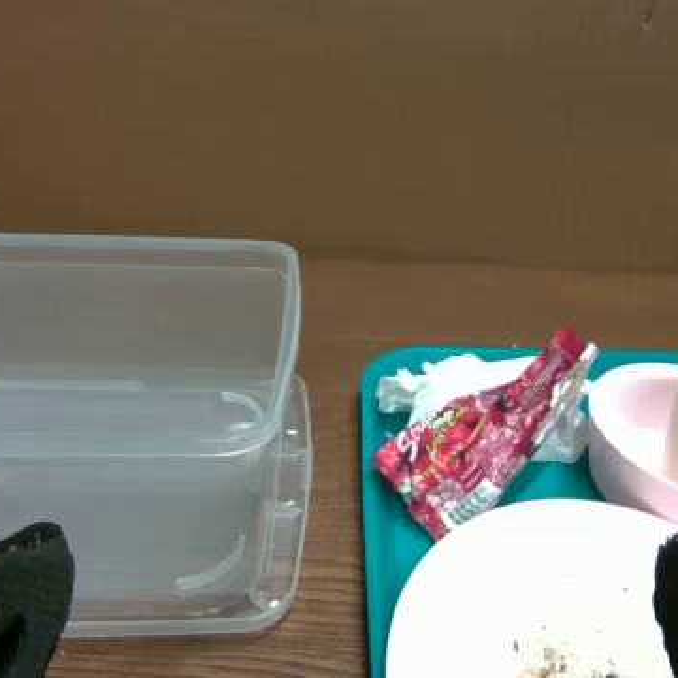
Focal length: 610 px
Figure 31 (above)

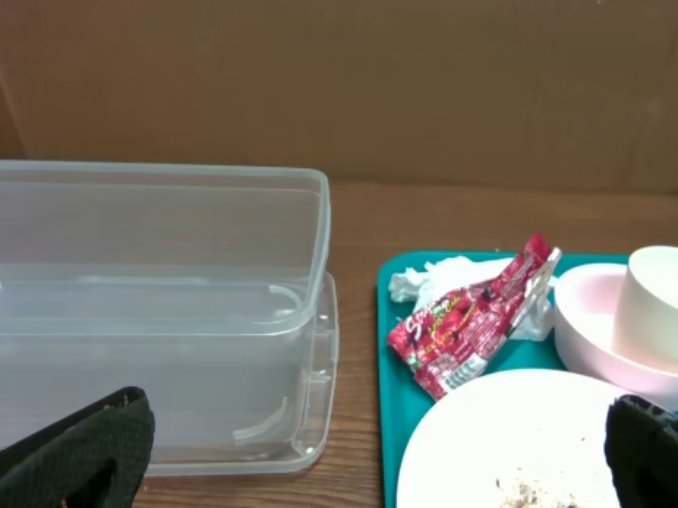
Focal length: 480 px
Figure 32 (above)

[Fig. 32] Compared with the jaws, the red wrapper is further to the right in the image.
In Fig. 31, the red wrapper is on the right.
